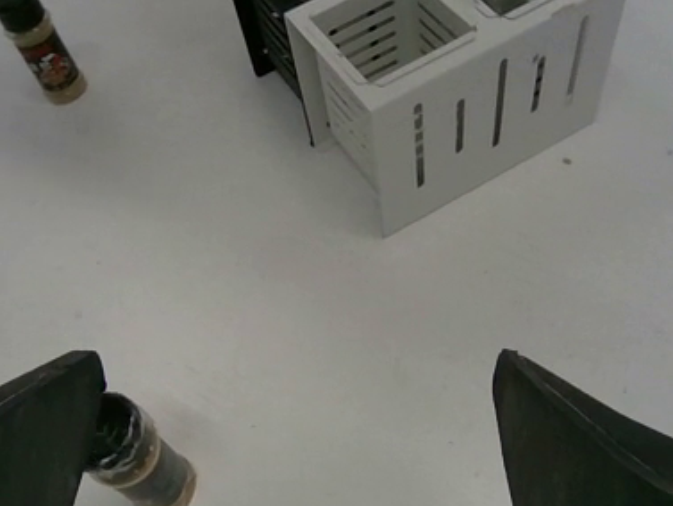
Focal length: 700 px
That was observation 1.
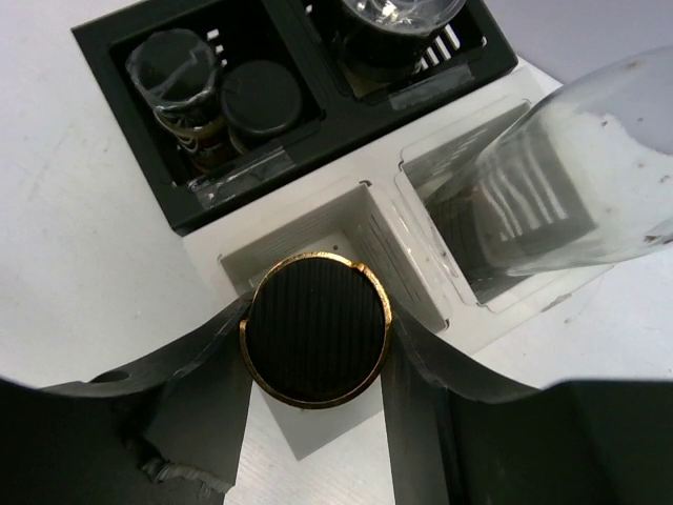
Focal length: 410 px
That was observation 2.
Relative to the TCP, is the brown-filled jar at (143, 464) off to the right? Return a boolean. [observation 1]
False
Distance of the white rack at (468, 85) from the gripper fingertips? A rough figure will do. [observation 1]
0.32 m.
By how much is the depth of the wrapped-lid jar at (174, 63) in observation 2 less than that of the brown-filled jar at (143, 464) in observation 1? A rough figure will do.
0.17 m.
